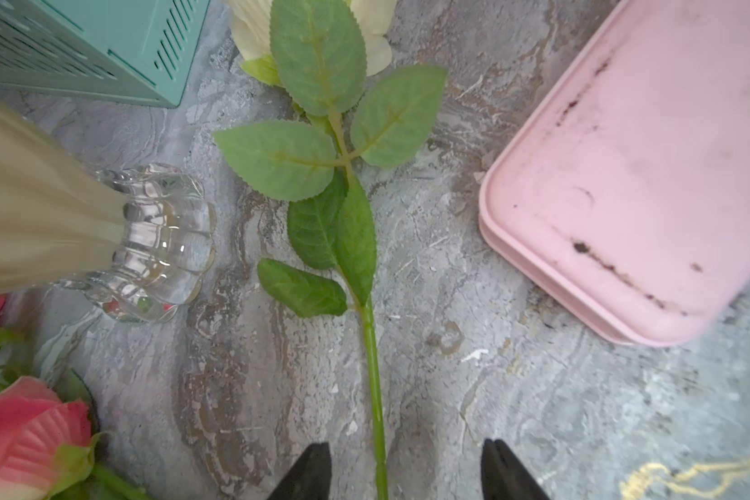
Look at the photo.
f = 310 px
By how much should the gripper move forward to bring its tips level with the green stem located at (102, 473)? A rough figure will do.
4 cm
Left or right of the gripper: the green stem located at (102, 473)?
left
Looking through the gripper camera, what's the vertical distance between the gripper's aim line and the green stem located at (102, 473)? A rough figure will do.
7 cm down
